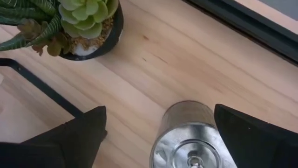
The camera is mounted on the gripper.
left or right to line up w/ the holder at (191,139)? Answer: right
